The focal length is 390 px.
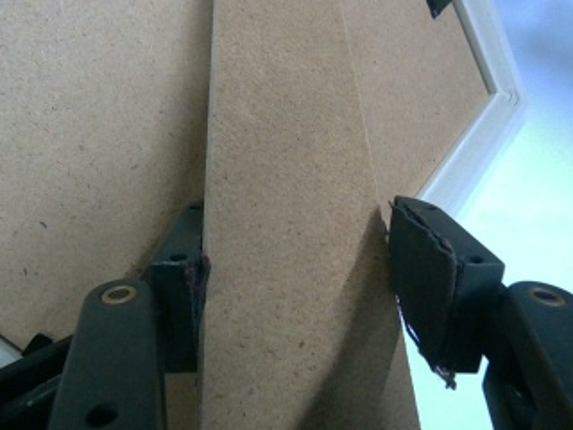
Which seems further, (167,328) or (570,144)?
(570,144)

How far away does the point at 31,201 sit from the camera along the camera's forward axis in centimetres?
10.7

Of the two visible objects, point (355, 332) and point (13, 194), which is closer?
point (355, 332)

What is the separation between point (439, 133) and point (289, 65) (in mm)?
121

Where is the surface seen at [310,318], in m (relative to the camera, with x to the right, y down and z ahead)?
(0.005, 0.021, 0.081)

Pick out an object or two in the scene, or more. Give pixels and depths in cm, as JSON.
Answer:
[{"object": "stand", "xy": [287, 242], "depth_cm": 8.5}]

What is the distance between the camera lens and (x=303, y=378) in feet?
0.25

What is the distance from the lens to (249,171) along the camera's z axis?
8.9 cm

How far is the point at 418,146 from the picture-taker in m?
0.19

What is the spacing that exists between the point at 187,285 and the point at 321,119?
0.05 meters

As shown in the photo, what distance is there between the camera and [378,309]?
0.09m

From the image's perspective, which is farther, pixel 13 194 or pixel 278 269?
pixel 13 194

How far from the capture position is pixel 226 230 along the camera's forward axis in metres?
0.08

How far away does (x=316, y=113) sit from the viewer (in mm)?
99

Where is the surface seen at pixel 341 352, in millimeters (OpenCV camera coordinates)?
(11, 28, 80)

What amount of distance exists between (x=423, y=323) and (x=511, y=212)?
0.487 feet

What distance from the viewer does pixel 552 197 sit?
205mm

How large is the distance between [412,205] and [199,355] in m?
0.06
